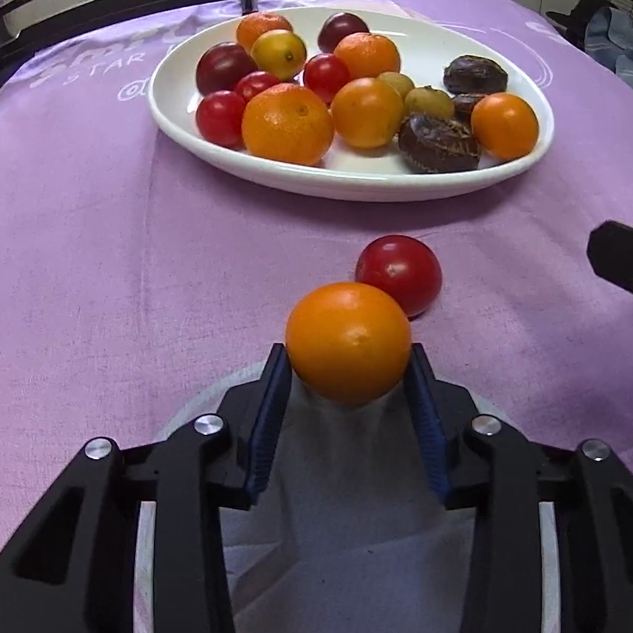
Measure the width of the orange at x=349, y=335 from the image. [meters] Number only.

0.038

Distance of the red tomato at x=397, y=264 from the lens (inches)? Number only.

5.0

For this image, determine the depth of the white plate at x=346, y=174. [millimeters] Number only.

133

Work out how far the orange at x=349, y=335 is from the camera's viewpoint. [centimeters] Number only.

10.0

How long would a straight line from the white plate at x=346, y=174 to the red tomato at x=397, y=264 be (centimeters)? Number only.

3.8

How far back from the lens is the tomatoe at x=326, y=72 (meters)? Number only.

0.197

